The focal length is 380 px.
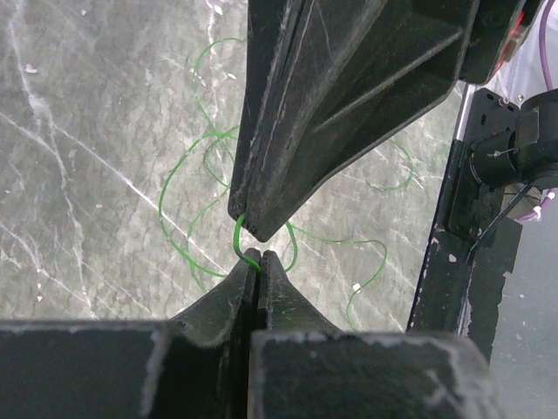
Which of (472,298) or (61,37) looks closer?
(61,37)

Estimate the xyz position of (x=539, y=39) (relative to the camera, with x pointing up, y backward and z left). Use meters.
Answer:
(0.238, -0.525, -0.365)

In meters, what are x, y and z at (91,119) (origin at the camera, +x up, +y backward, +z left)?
(0.086, -0.356, 0.178)

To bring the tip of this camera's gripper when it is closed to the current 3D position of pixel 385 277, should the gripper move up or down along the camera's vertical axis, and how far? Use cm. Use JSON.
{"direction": "down", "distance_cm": 5.8}

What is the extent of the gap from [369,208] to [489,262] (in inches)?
6.87

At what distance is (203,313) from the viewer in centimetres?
8.4

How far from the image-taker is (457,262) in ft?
1.478

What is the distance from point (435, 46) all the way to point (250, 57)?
0.050 meters

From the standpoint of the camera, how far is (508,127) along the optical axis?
0.488 metres

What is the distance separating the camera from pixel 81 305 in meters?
0.333

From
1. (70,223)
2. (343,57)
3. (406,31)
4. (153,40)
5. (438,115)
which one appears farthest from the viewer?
(438,115)

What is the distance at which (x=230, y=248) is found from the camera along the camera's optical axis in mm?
378

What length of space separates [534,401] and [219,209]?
44.8cm

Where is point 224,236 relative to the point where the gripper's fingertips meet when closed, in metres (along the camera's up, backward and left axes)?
(-0.008, -0.228, 0.048)

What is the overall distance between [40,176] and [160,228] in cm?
11.5

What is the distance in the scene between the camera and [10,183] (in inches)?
12.98

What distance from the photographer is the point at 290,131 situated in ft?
0.302

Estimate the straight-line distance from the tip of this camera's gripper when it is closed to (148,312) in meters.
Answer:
0.242

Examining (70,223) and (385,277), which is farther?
(385,277)

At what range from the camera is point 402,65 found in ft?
0.328

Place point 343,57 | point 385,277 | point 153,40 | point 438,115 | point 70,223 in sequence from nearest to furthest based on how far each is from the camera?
point 343,57
point 70,223
point 153,40
point 385,277
point 438,115

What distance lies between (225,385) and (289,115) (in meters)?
0.062

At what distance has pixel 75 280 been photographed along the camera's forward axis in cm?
33.4

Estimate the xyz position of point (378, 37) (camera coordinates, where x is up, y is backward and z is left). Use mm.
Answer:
(43, -95, -25)

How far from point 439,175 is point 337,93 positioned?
410mm

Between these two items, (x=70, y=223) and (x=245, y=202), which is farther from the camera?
(x=70, y=223)

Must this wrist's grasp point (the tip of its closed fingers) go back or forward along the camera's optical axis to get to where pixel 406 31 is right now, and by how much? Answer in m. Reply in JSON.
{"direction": "back", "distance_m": 0.047}
